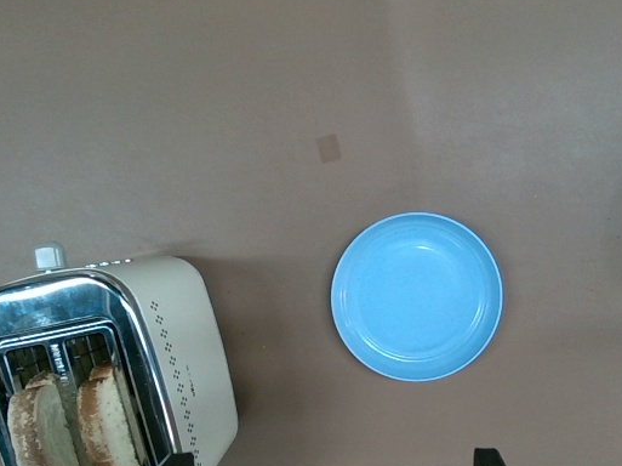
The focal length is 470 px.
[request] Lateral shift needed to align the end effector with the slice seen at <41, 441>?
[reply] left 24.5 centimeters
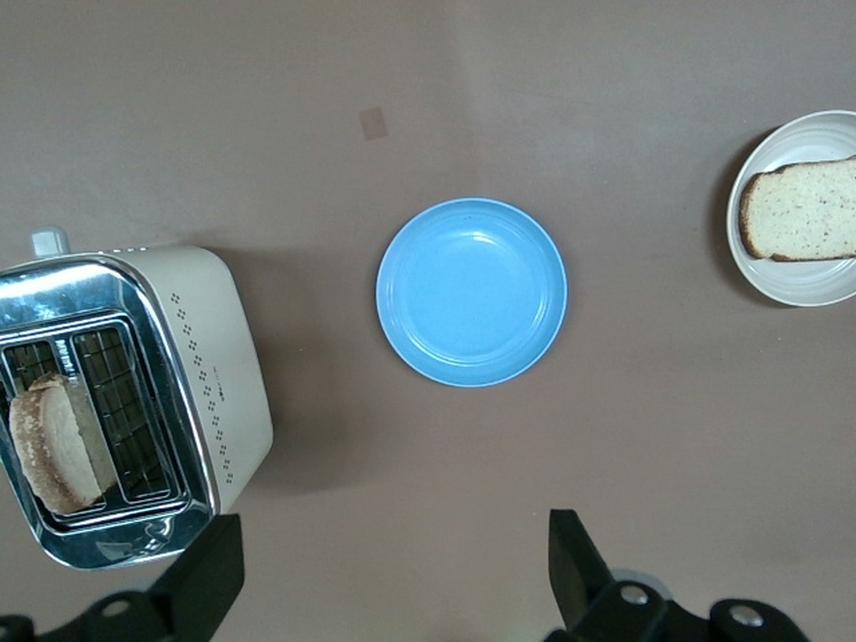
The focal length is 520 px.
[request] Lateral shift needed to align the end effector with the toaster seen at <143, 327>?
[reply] left 20.4 centimeters
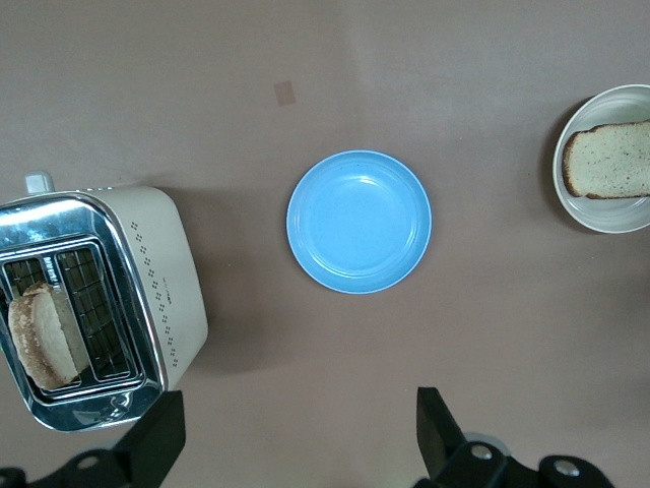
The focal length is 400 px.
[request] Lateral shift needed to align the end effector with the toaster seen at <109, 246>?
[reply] left 20.3 centimeters
